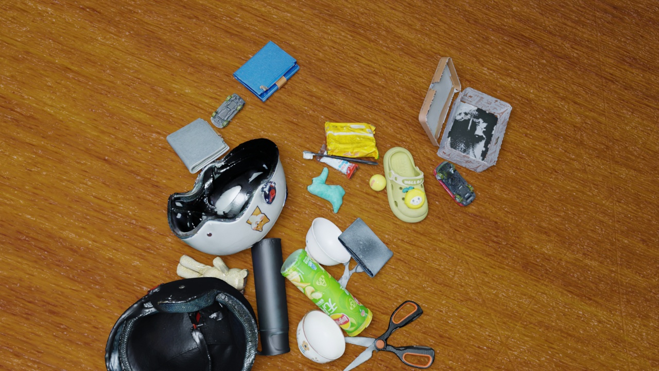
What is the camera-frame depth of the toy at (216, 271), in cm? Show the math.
Opposite edges: (179, 261), (246, 279)
Physical span across the view ≈ 15.1 cm
Span in the image = sqrt((246 - 179)^2 + (279 - 261)^2) = 69 px
Focal length ≈ 470 px
Depth = focal length * physical span / span in the image = 470 * 15.1 / 69 = 102.9 cm
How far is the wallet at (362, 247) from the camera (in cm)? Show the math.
Opposite edges: (347, 227), (383, 266)
Physical span across the view ≈ 12.1 cm
Span in the image = sqrt((383 - 347)^2 + (266 - 227)^2) = 53 px
Depth = focal length * physical span / span in the image = 470 * 12.1 / 53 = 107.3 cm
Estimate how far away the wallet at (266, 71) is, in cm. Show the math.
Opposite edges: (247, 89), (287, 53)
Physical span across the view ≈ 13.1 cm
Span in the image = sqrt((287 - 247)^2 + (89 - 53)^2) = 54 px
Depth = focal length * physical span / span in the image = 470 * 13.1 / 54 = 114.0 cm
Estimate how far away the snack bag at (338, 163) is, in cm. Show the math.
Opposite edges: (319, 151), (354, 173)
Physical span across the view ≈ 10.0 cm
Span in the image = sqrt((354 - 319)^2 + (173 - 151)^2) = 41 px
Depth = focal length * physical span / span in the image = 470 * 10.0 / 41 = 114.6 cm
